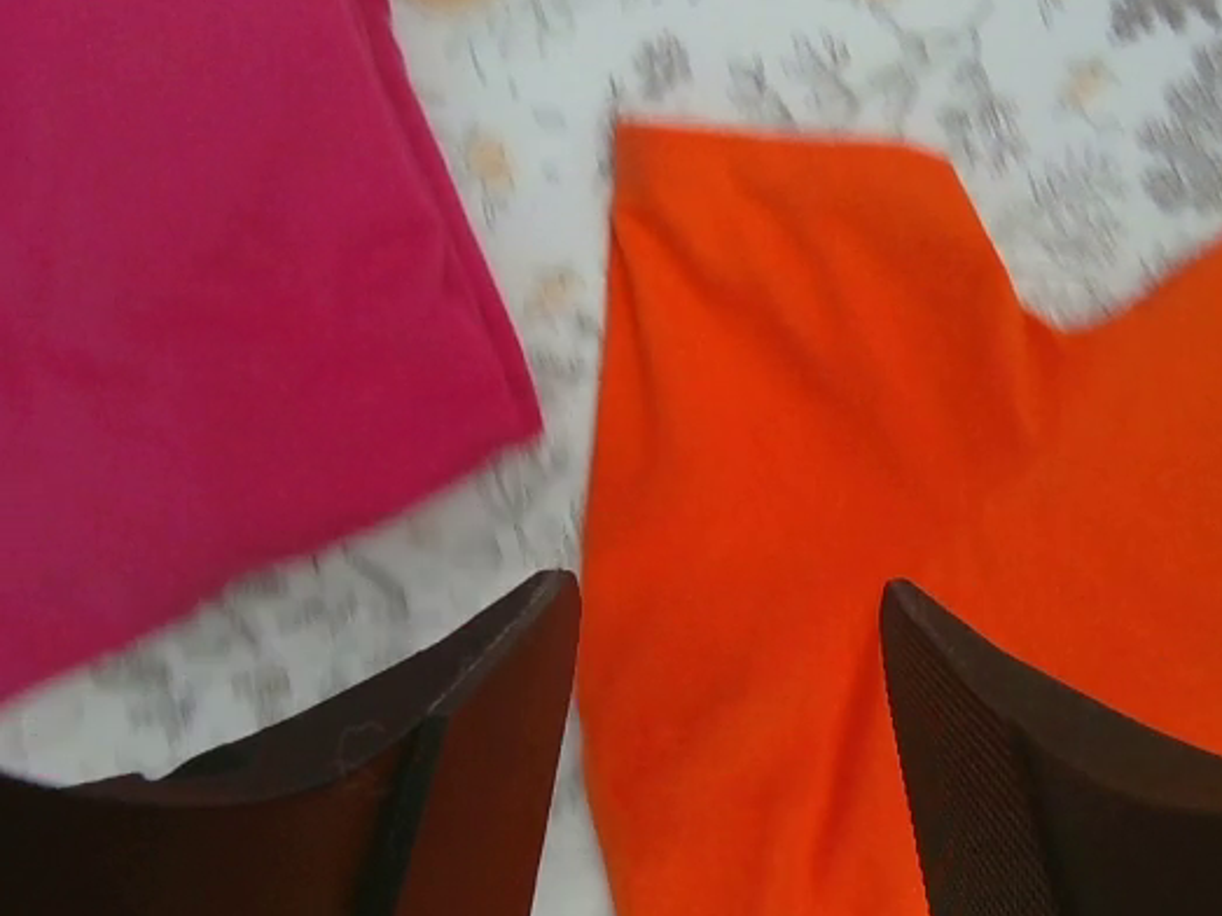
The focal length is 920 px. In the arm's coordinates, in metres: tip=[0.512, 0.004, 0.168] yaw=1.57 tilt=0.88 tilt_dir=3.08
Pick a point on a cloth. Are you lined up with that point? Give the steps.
Cloth: pixel (246, 288)
Going straight down, the gripper lands at: (694, 540)
Gap right in the image: about -0.131 m
Gap up in the image: about 0.075 m
Image right, in the arm's axes = (cos(yaw), sin(yaw)) = (cos(1.57), sin(1.57)) = (0.001, 1.000)
Image up, in the arm's axes = (-sin(yaw), cos(yaw)) = (-1.000, 0.001)
Move = gap right * image right + gap up * image up = -0.131 * (0.001, 1.000) + 0.075 * (-1.000, 0.001) = (-0.075, -0.131) m
Target = tip + move = (0.512, 0.004) + (-0.075, -0.131) = (0.437, -0.127) m
Length of the move = sqrt((-0.075)^2 + (-0.131)^2) = 0.151 m
Lined up (within 0.02 m)? 0.151 >= 0.02, so no
